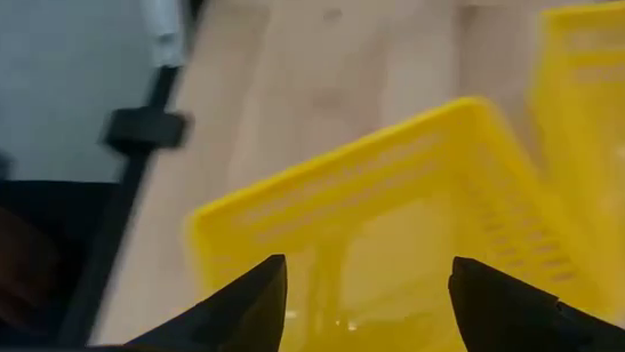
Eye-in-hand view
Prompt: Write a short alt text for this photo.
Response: Dark gripper fingers reaching over a yellow plastic basket on a light brown surface.

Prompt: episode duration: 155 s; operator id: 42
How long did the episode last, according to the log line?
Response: 155 s

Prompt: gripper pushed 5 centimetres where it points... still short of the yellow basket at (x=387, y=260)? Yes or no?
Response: yes

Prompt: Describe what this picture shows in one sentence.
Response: A blurry close-up from a gripper camera shows two dark gripper fingers in front of a yellow plastic basket, with part of another yellow basket at the right edge.

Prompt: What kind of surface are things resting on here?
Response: They are on a light brown surface that looks like wood.

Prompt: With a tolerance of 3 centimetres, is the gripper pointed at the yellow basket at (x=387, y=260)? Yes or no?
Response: no

